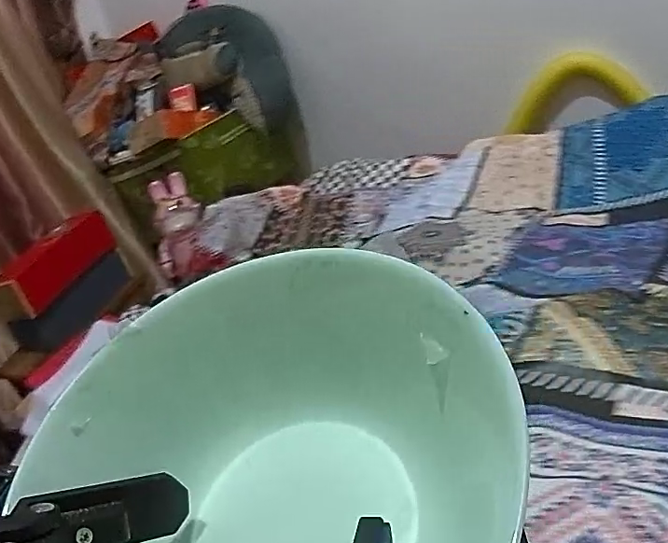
Which of point (403, 59) and point (180, 450) is the camera farther from?
=> point (403, 59)
distance camera point (478, 336)
(in cm)
=> 12.0
whether point (285, 235) is farther from the viewer than point (339, 91)
Return a boolean.
=> False
the depth at point (538, 258)? (in cm)
=> 59.7
Quick one: depth of point (623, 52)? (in cm)
=> 132.3
